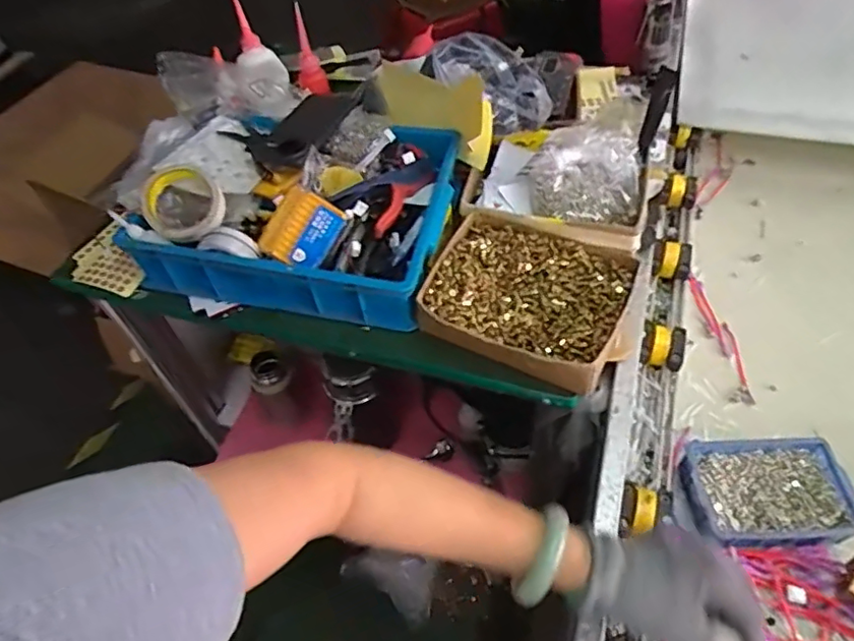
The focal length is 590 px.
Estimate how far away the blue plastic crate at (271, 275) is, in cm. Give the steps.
Endpoints: (114, 235), (418, 286)
Actual size ~ 40.4 cm
Apparent size = sqrt((418 - 114)**2 + (286 - 235)**2) = 308 px
Distance = focal length * actual size / apparent size = 590 * 40.4 / 308 = 77.4 cm
